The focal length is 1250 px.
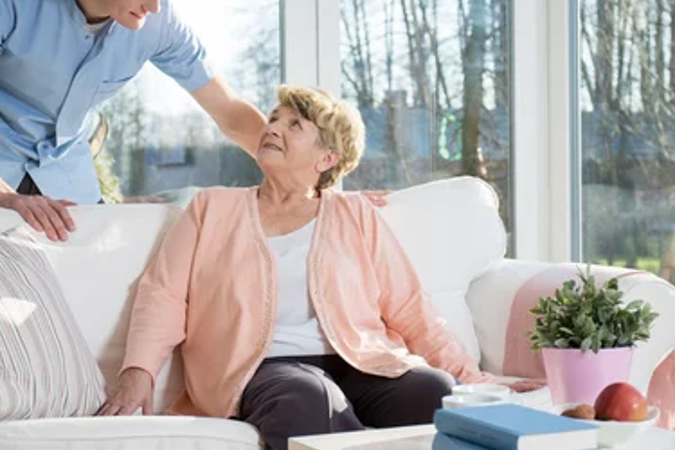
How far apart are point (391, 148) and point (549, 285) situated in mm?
1388

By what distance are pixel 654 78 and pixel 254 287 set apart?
1807 millimetres

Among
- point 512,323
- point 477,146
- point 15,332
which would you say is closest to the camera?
point 15,332

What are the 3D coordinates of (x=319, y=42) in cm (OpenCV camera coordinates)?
(-6, -59, 404)

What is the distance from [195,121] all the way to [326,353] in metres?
1.23

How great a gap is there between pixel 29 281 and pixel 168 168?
3.95 feet

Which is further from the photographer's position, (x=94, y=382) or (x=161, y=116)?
(x=161, y=116)

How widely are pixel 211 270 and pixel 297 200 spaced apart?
0.29m

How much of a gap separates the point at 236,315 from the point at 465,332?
2.11ft

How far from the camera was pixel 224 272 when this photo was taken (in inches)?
110

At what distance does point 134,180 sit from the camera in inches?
148

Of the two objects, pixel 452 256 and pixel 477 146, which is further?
pixel 477 146

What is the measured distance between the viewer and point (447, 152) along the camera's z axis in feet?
14.3

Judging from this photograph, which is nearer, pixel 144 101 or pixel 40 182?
pixel 40 182

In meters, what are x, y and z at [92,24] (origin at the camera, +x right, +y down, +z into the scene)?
(-0.61, -0.50, 3.11)

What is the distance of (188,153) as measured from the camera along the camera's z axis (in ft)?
12.5

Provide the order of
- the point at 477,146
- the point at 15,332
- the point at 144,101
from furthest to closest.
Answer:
the point at 477,146 → the point at 144,101 → the point at 15,332

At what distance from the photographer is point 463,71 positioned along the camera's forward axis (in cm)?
438

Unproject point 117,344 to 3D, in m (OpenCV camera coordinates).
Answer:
(-0.50, 0.27, 2.85)

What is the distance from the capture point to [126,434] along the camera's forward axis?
2.30 meters

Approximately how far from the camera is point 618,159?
164 inches

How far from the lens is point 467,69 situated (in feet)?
14.4

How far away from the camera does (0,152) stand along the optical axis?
3141mm
